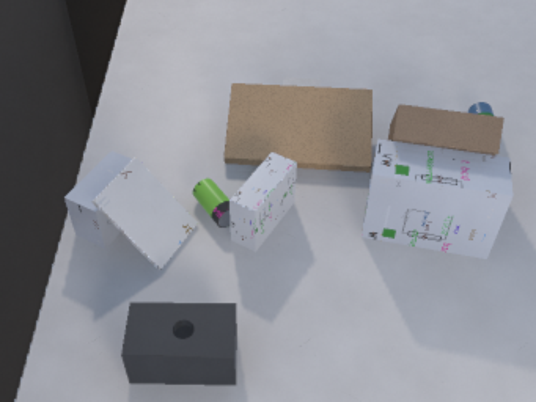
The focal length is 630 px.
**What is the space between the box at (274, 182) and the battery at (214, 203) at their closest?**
approximately 7 mm

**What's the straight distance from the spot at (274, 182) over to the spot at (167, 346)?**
approximately 187 mm

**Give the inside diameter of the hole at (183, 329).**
approximately 18 mm

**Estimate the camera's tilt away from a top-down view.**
approximately 43°

